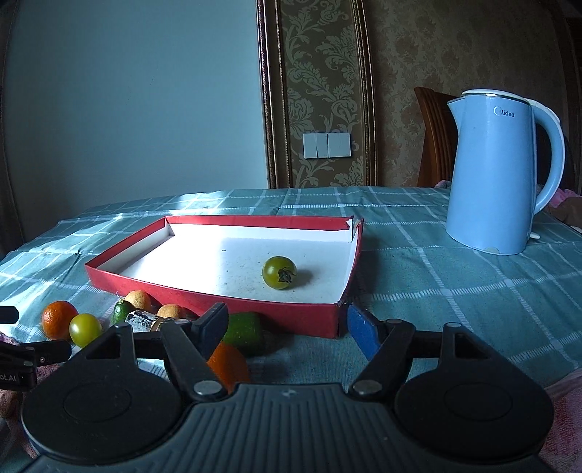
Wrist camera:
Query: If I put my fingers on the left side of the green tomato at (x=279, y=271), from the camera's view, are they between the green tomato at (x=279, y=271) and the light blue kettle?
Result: no
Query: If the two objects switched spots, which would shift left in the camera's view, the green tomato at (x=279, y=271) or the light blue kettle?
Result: the light blue kettle
